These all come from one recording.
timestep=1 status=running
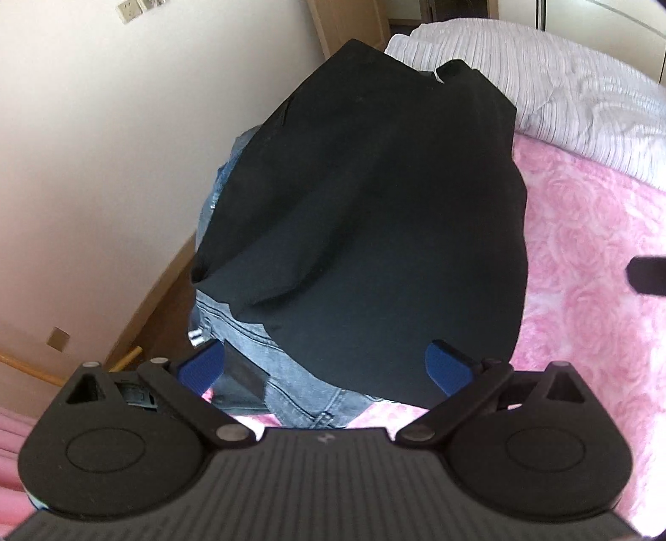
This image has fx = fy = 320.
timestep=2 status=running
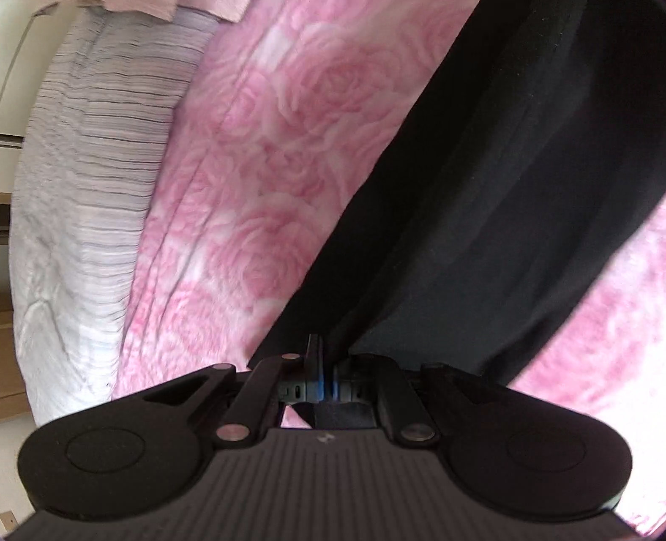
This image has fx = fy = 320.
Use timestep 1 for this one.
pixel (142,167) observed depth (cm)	100.6
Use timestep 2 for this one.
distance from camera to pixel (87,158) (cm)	28.6
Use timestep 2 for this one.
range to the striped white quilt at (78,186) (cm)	29.1
